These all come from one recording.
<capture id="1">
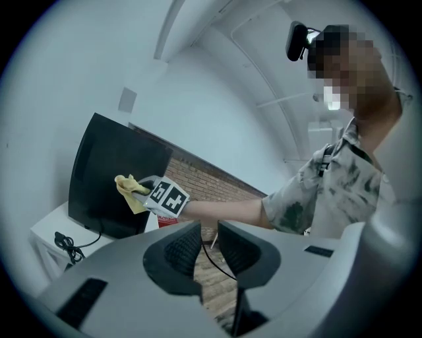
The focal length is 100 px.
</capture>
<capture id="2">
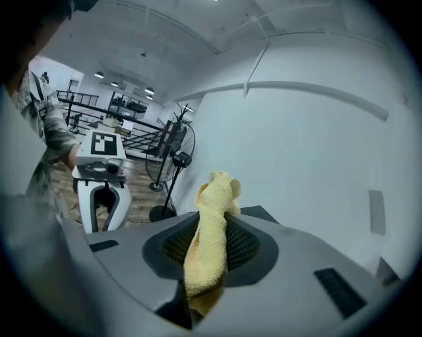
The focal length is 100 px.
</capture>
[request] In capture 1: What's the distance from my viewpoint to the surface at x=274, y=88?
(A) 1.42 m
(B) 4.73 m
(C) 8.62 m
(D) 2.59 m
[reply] A
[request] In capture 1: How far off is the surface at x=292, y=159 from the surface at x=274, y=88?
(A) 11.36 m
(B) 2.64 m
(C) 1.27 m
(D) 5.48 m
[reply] B
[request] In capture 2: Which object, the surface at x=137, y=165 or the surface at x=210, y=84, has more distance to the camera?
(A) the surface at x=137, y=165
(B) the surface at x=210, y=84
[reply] A
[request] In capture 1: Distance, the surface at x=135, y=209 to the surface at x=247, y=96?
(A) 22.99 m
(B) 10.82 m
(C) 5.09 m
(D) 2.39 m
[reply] D
